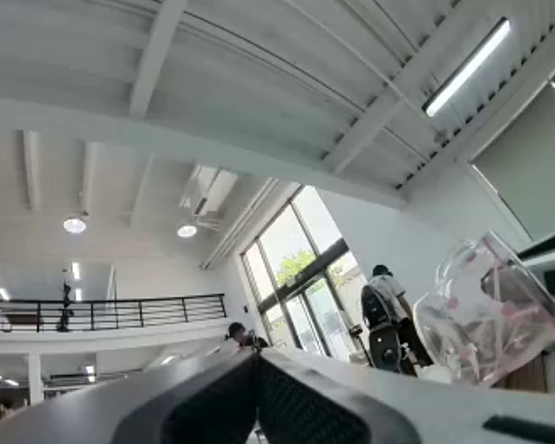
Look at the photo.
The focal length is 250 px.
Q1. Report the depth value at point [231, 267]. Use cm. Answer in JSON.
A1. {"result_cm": 749.5}

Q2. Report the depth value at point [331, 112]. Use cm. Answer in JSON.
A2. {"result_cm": 215.7}

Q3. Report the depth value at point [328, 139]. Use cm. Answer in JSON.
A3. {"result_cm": 242.5}

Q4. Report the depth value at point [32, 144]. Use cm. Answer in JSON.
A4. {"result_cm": 377.0}

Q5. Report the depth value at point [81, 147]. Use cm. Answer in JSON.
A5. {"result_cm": 456.4}

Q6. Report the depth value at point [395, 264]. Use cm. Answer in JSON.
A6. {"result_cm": 385.5}

